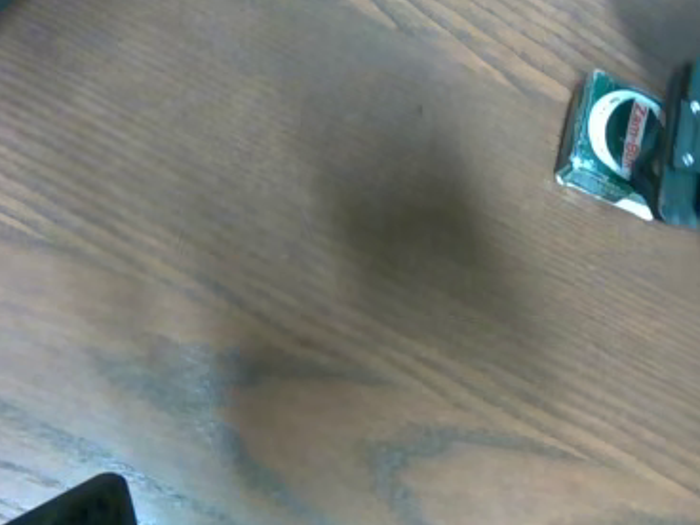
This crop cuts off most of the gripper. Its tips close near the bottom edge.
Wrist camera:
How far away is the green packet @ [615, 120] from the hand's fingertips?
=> 27.1 cm
